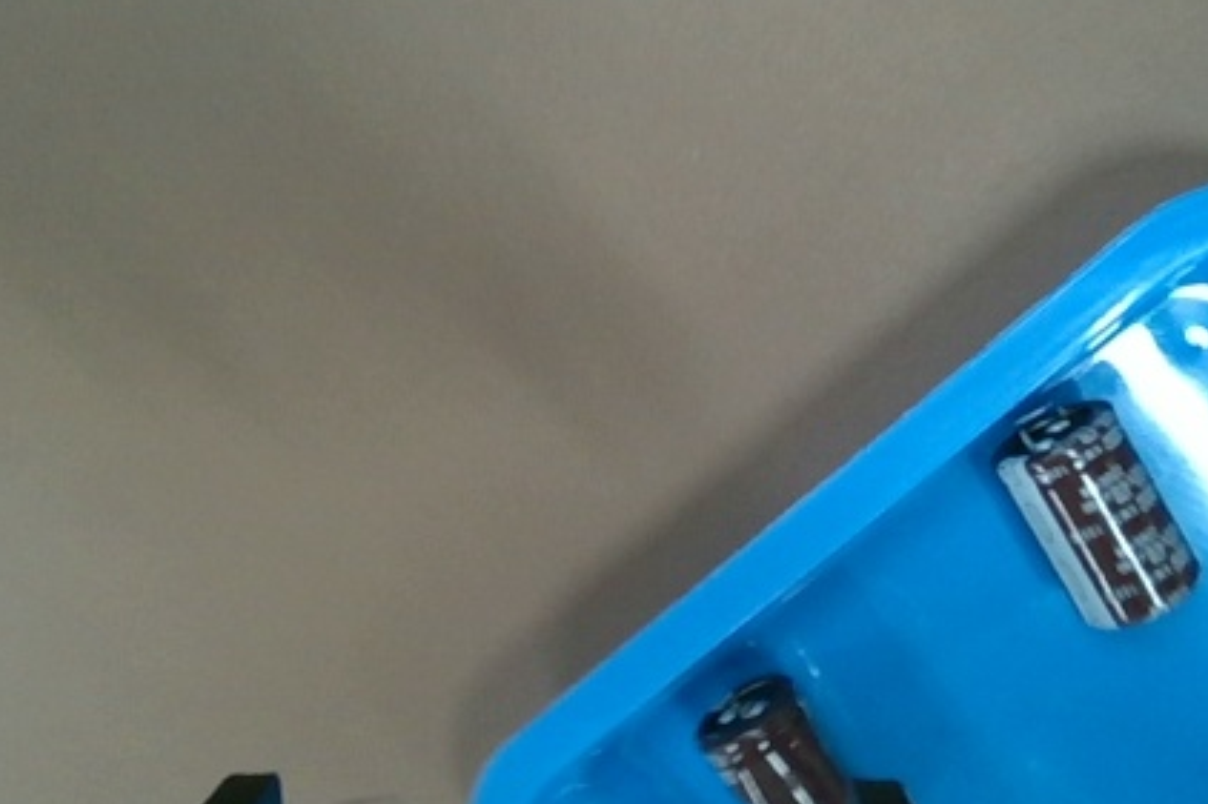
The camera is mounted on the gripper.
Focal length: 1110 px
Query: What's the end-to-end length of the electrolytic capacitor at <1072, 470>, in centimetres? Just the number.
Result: 5.2
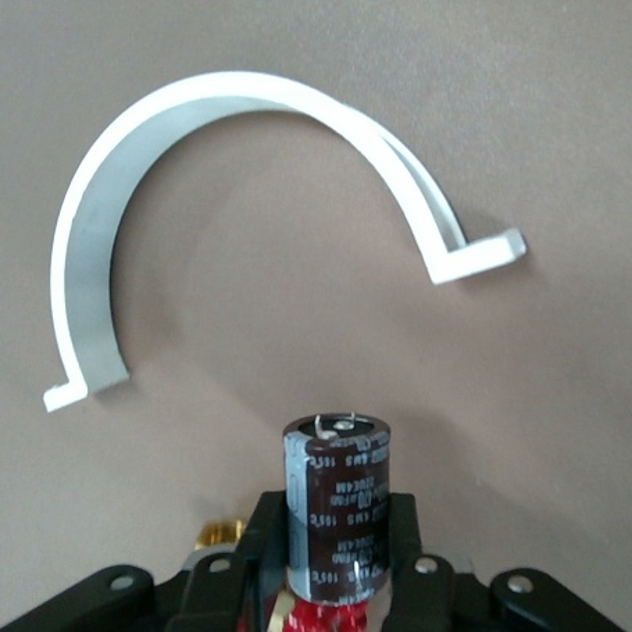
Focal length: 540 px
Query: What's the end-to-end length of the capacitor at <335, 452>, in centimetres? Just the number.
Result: 5.1
